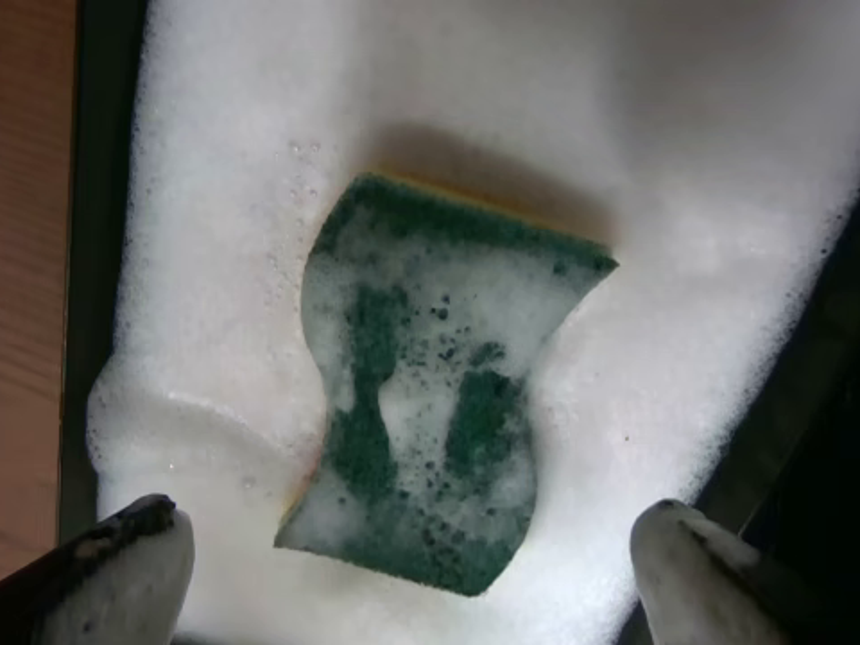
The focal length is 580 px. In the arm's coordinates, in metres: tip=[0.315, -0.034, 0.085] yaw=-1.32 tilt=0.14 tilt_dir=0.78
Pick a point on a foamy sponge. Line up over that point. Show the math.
Foamy sponge: at (445, 285)
Going straight down, the gripper lands at: (424, 380)
Error right in the image ~ 0.005 m
Error up in the image ~ 0.026 m
Image right, in the arm's axes = (cos(yaw), sin(yaw)) = (cos(-1.32), sin(-1.32)) = (0.248, -0.969)
Image up, in the arm's axes = (-sin(yaw), cos(yaw)) = (0.969, 0.248)
Move = error right * image right + error up * image up = 0.005 * (0.248, -0.969) + 0.026 * (0.969, 0.248) = (0.026, 0.002) m
Goal = tip + move = (0.315, -0.034) + (0.026, 0.002) = (0.341, -0.032) m
Length of the move = sqrt(0.026**2 + 0.002**2) = 0.026 m
Lined up before moving (within 0.02 m)? 0.026 >= 0.02, so no
